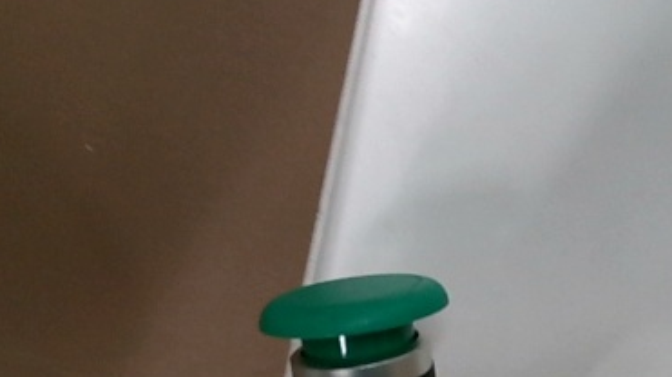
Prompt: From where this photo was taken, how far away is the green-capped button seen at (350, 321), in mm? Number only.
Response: 134

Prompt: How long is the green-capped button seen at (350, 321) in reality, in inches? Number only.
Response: 1.4

